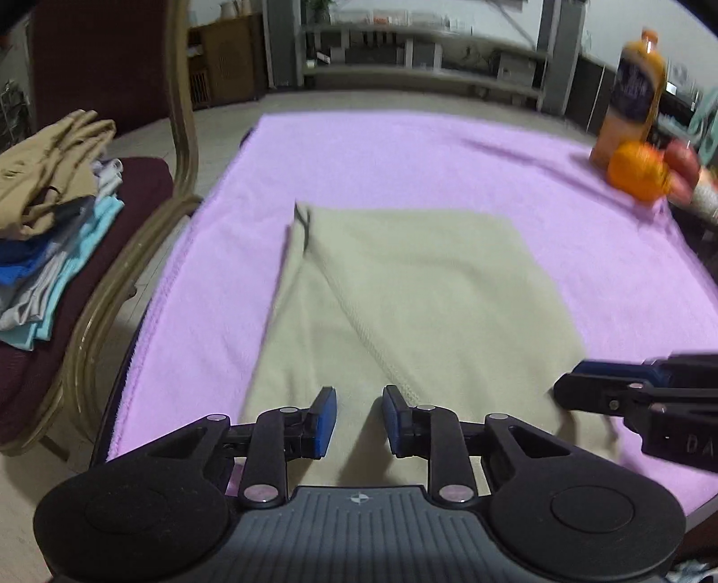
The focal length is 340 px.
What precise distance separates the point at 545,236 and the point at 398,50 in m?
2.091

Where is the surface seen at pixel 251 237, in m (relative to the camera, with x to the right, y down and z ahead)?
(-0.098, -0.071, 0.282)

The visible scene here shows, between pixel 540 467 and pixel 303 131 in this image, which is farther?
pixel 303 131

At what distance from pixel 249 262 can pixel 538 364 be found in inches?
8.89

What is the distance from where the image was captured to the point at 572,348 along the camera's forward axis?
18.6cm

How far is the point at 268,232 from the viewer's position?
11.23 inches

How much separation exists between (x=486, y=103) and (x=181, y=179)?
7.184 ft

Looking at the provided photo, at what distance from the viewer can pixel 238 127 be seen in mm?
1447

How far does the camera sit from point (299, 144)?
408 mm

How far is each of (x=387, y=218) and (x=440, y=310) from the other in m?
0.095

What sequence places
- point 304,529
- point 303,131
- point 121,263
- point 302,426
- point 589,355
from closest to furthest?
point 304,529
point 302,426
point 589,355
point 121,263
point 303,131

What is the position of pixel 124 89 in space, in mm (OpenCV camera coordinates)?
(-320, -309, 284)

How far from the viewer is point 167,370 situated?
7.84 inches

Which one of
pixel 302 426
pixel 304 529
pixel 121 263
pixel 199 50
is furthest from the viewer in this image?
pixel 199 50

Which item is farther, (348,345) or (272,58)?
(272,58)

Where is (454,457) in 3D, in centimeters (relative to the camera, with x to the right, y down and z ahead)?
(2.2, 3.3, 7.3)

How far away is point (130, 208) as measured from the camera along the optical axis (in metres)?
0.263

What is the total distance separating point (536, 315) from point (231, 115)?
2.050 metres

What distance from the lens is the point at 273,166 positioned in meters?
0.367

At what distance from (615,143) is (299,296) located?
0.546 metres

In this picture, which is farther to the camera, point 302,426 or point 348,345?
point 348,345

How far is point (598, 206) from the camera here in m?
0.341

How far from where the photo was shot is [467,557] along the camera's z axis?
42 millimetres
